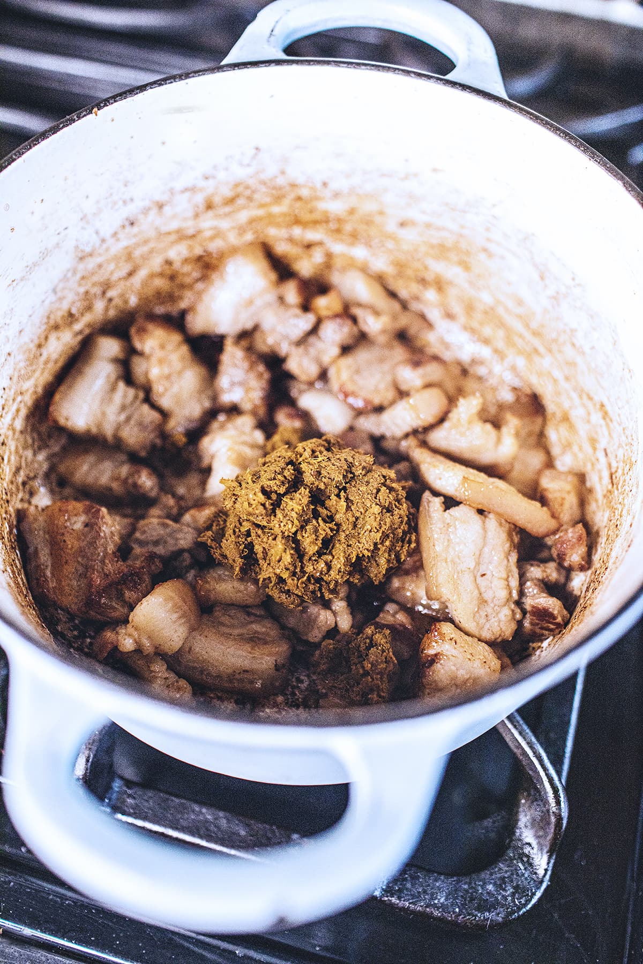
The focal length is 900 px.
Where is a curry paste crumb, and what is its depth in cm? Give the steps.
Position in the image: (312, 520)
Edge pixels: (202, 534), (412, 511)
Span in pixels = √((412 − 202)² + (534 − 511)²) = 211 px
True span ≈ 6.1 cm
Distance = focal length × true span ÷ span in pixels = 900 × 6.1 ÷ 211 = 26.0 cm
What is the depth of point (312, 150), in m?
0.297
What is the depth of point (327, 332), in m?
0.321
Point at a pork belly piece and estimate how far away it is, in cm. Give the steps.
Position in the image: (471, 567)
Edge pixels: (427, 491), (502, 638)
Span in pixels = √((502 − 427)² + (638 − 491)²) = 165 px
True span ≈ 5.0 cm
Distance = focal length × true span ÷ span in pixels = 900 × 5.0 ÷ 165 = 27.3 cm
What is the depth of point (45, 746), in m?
0.194
